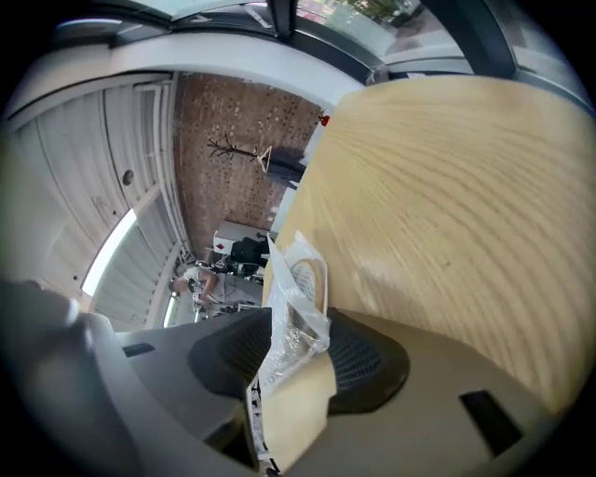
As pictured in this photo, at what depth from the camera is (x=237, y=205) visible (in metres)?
2.81

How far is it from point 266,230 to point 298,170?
70.21 inches

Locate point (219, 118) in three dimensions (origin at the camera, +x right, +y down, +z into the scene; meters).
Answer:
(-1.191, -1.810, 1.522)

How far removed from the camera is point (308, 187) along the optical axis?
0.906 ft

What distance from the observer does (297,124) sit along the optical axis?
1722mm

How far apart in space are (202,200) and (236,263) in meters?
1.73

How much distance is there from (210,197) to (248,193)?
82.7 cm

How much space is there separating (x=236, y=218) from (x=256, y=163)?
4.679 ft

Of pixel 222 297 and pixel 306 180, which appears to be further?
pixel 222 297

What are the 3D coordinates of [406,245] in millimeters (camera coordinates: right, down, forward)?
(67, 3, 76)

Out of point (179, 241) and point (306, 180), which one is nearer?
point (306, 180)

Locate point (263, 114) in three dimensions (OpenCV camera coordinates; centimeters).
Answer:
(-52.2, -180.5, 156.8)

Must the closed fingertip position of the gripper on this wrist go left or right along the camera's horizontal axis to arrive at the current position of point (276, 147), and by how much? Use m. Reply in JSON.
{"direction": "left", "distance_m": 0.370}

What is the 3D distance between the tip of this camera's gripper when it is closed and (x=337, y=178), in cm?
16.1

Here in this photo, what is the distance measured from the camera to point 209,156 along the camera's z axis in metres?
1.95

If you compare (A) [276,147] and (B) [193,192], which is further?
(B) [193,192]

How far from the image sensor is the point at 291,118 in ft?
5.42

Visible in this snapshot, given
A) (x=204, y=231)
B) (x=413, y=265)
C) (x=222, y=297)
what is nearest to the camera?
(x=413, y=265)

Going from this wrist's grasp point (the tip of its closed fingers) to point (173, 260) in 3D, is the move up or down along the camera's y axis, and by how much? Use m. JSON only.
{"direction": "down", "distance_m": 0.476}

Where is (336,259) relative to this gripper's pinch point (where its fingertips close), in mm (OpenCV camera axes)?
(45, -34, 34)

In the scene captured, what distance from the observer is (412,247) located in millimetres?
72

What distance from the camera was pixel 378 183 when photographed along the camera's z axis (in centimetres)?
10.6

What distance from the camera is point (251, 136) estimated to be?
1806mm

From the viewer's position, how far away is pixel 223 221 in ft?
9.89

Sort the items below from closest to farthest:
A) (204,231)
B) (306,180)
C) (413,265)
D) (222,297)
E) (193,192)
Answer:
(413,265), (306,180), (222,297), (193,192), (204,231)

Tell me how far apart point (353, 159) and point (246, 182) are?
8.891 feet

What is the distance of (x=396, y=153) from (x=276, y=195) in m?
2.80
